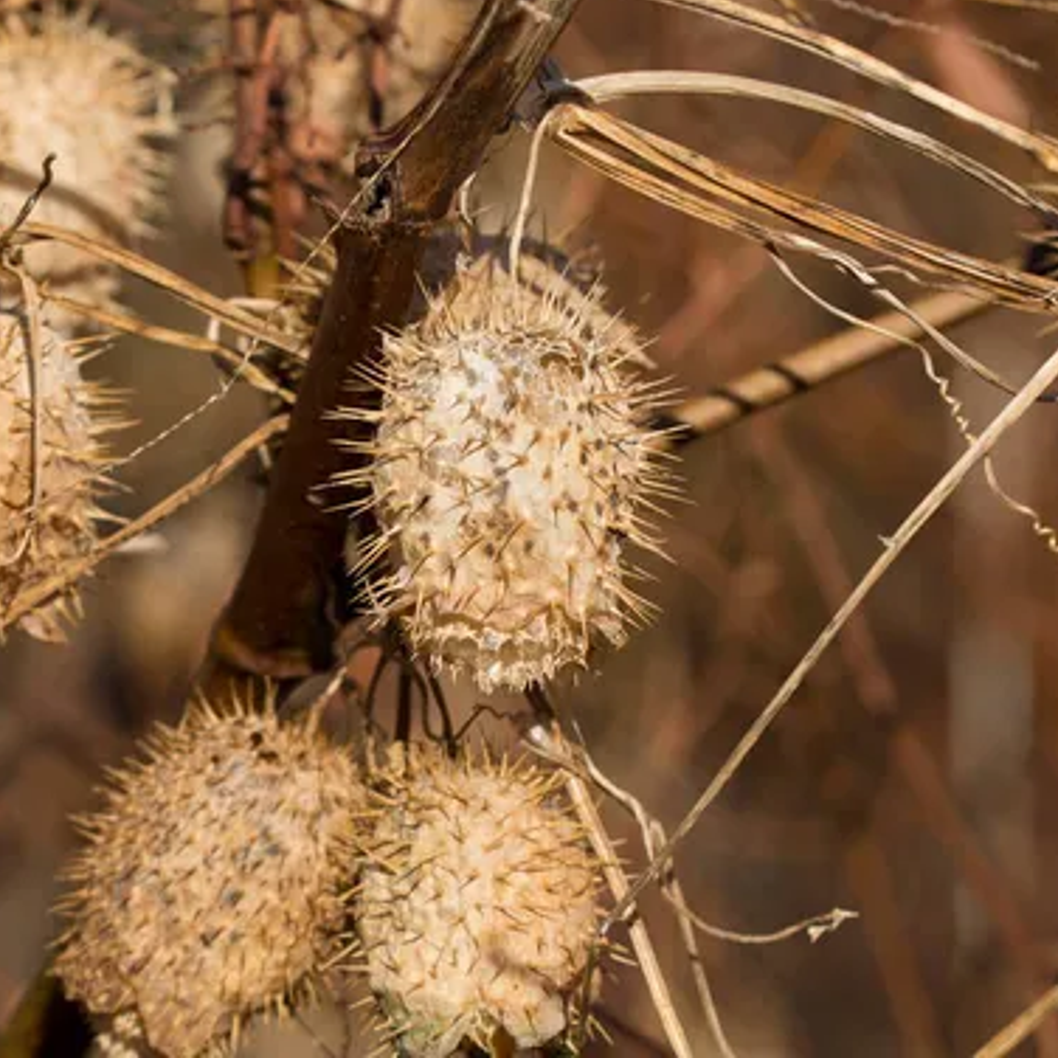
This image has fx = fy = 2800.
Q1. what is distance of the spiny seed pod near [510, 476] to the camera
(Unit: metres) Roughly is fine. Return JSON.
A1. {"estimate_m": 0.28}

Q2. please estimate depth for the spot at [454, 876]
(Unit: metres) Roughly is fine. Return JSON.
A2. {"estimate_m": 0.30}

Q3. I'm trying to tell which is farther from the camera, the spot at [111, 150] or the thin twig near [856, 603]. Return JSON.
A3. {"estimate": "spot at [111, 150]"}

